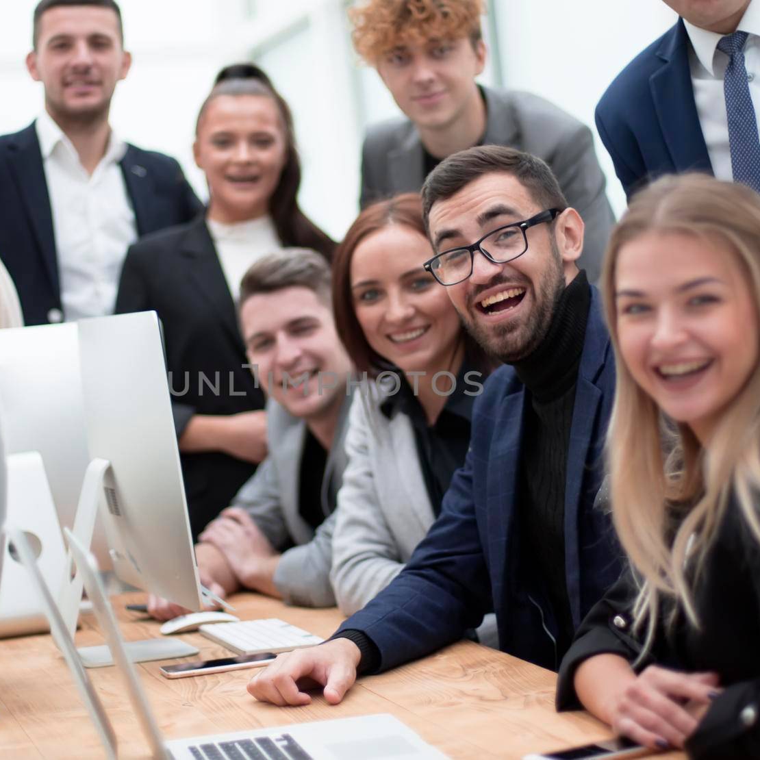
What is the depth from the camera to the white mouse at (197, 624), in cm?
227.3
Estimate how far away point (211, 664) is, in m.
1.892
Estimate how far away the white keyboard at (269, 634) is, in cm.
209.2
